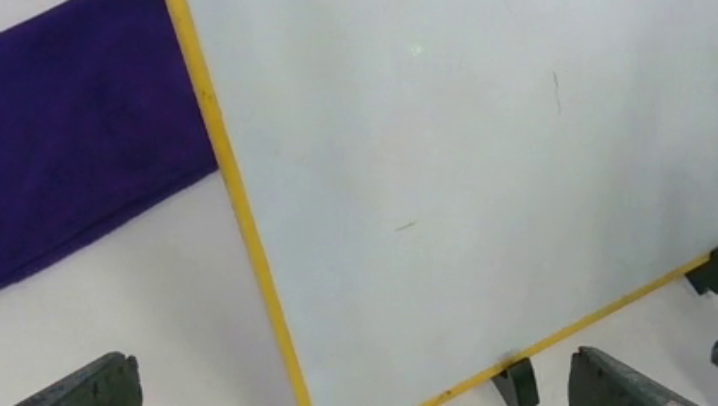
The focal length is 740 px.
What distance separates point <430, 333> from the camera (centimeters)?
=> About 35.2 centimeters.
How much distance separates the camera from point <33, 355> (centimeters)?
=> About 38.0 centimeters.
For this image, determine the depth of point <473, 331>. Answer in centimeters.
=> About 36.9 centimeters.
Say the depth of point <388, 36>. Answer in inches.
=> About 11.4 inches.
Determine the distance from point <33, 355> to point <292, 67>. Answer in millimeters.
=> About 223 millimeters.
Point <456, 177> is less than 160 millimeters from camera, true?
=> No.
